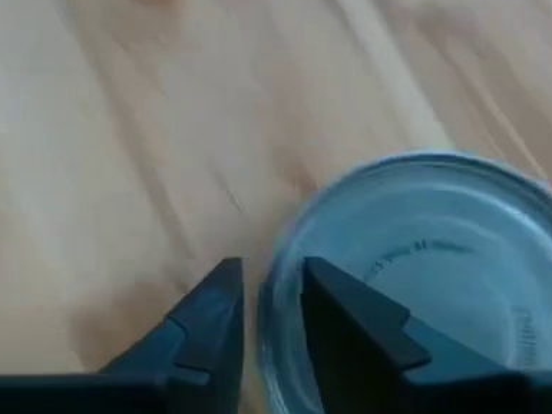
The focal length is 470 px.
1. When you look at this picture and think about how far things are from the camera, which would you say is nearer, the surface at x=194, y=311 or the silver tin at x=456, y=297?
the surface at x=194, y=311
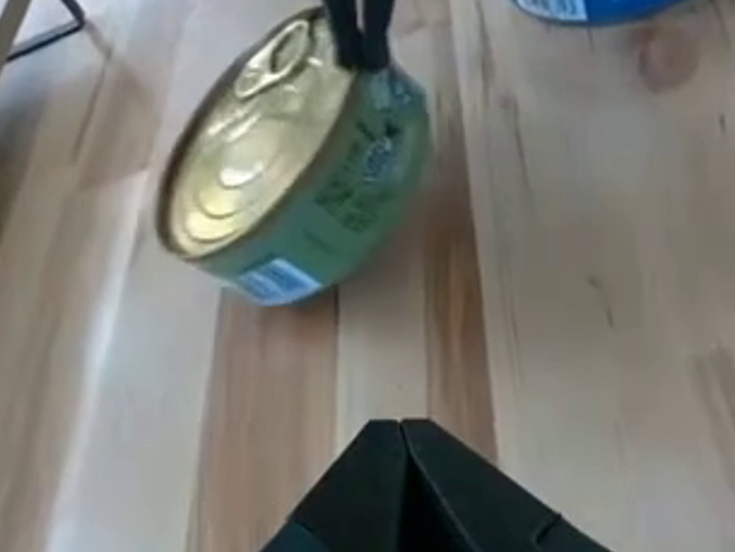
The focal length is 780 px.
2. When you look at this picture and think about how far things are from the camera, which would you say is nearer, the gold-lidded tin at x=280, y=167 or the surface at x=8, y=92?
the gold-lidded tin at x=280, y=167
